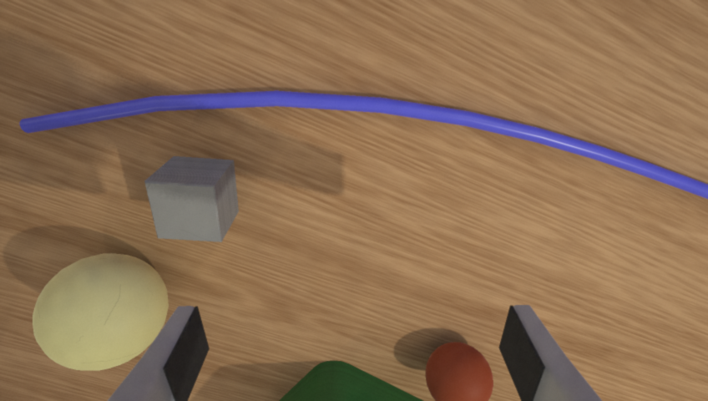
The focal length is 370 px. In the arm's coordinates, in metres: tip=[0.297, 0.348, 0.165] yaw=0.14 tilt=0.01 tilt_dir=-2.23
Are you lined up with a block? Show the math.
Block: at (193, 198)
Where the gripper would land: (355, 202)
Gap right in the picture ≈ -0.068 m
Gap up in the picture ≈ 0.019 m
Picture right, in the arm's axes = (cos(yaw), sin(yaw)) = (cos(0.14), sin(0.14)) = (0.990, 0.140)
Picture up, in the arm's axes = (-sin(yaw), cos(yaw)) = (-0.140, 0.990)
Move = gap right · picture right + gap up · picture up = -0.068 · (0.990, 0.140) + 0.019 · (-0.140, 0.990) = (-0.070, 0.009) m
New position = tip + move = (0.297, 0.348) + (-0.070, 0.009) = (0.227, 0.357) m
Length of the move = √((-0.070)² + 0.009²) = 0.071 m
Lined up (within 0.02 m)? 0.071 ≥ 0.02, so no
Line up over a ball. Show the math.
Ball: at (458, 373)
Where the gripper would land: (355, 202)
Gap right in the picture ≈ 0.060 m
Gap up in the picture ≈ -0.093 m
Picture right, in the arm's axes = (cos(yaw), sin(yaw)) = (cos(0.14), sin(0.14)) = (0.990, 0.140)
Picture up, in the arm's axes = (-sin(yaw), cos(yaw)) = (-0.140, 0.990)
Move = gap right · picture right + gap up · picture up = 0.060 · (0.990, 0.140) + (-0.093) · (-0.140, 0.990) = (0.072, -0.084) m
New position = tip + move = (0.297, 0.348) + (0.072, -0.084) = (0.369, 0.264) m
Length of the move = √(0.072² + (-0.084)²) = 0.111 m
Lined up before the move (within 0.02 m)? 0.111 ≥ 0.02, so no
